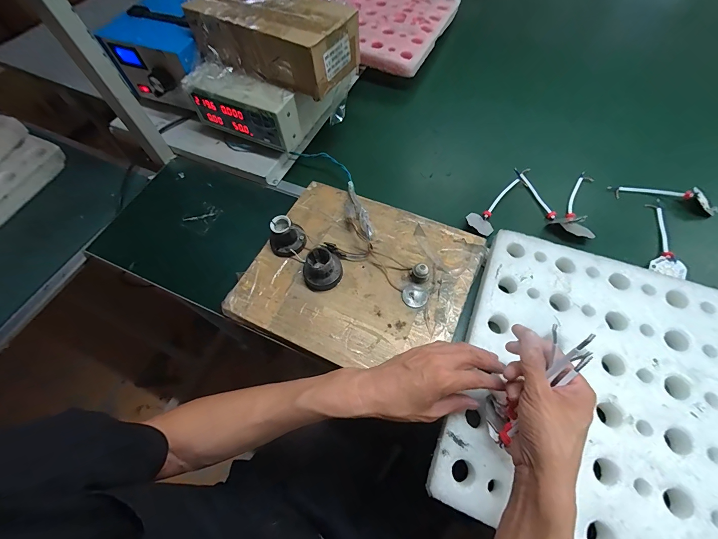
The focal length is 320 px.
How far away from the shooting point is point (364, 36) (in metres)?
0.711

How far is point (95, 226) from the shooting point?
60.7 cm

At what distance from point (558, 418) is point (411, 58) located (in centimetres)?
73.1

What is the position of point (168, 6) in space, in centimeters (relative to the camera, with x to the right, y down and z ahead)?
(-41.8, -57.6, 69.7)

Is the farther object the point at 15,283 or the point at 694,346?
the point at 15,283

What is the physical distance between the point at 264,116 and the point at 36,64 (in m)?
0.739

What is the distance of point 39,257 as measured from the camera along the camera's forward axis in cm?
59.1

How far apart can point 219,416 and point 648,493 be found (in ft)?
1.543

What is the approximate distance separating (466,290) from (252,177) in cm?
44.8

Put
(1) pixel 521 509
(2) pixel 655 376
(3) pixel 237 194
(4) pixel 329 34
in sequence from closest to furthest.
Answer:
(1) pixel 521 509, (2) pixel 655 376, (4) pixel 329 34, (3) pixel 237 194

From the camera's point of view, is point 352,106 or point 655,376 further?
point 352,106

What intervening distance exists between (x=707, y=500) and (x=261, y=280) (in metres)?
0.587

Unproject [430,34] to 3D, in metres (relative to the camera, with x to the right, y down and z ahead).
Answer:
(0.166, -0.546, 0.738)

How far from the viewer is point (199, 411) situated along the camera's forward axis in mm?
367

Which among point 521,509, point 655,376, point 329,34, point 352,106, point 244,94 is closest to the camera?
point 521,509

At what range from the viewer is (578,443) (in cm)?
27.6

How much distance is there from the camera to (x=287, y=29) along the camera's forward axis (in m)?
0.502

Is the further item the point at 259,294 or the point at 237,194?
the point at 237,194

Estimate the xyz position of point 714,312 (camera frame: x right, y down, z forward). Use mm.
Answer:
(465, 56, 416)

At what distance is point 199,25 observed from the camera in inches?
21.40

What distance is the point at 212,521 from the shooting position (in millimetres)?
307

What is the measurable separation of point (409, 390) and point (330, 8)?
0.607 meters

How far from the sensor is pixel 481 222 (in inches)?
21.57
